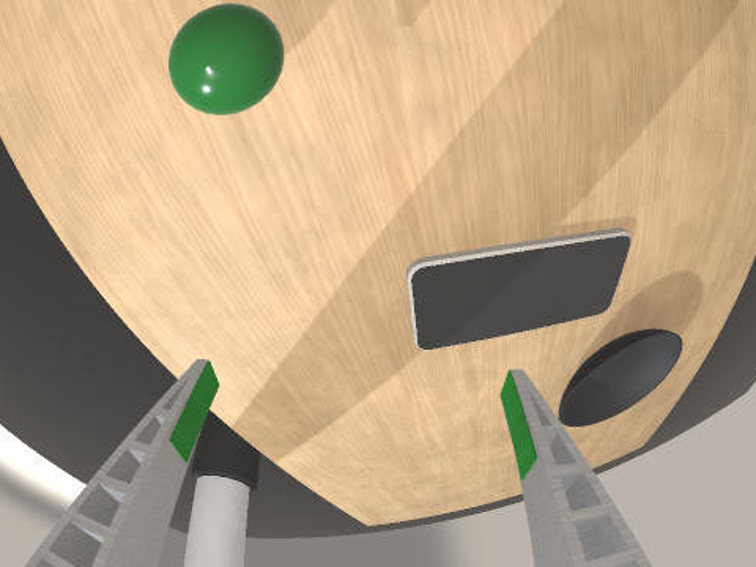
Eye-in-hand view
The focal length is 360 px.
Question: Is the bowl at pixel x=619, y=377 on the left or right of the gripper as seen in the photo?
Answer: Right

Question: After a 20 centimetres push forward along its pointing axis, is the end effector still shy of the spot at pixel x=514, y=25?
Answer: No

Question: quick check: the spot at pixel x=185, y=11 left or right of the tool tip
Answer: Left

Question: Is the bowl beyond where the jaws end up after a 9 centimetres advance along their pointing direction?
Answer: Yes

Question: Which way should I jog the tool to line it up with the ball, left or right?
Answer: Left

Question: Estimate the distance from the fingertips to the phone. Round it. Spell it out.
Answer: Fourteen centimetres

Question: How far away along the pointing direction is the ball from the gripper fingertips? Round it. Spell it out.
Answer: Three centimetres

